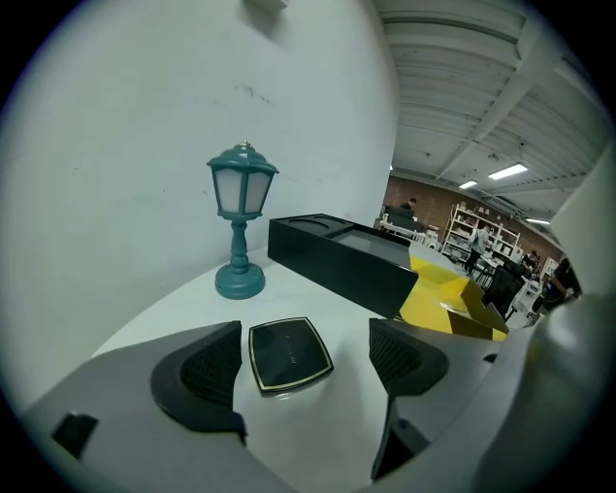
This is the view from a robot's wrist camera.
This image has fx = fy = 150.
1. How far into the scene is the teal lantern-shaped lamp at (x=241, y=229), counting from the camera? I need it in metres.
Around 0.171 m.
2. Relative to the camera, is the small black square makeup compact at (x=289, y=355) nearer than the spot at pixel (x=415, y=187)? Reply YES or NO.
YES
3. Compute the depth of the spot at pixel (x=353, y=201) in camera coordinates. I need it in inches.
The spot at pixel (x=353, y=201) sits about 30.3 in away.
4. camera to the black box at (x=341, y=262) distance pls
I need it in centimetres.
20.5 cm or so.
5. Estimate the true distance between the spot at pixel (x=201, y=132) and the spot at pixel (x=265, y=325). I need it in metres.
Estimated: 0.272 m.
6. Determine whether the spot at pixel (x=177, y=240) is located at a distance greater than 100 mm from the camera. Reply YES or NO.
YES
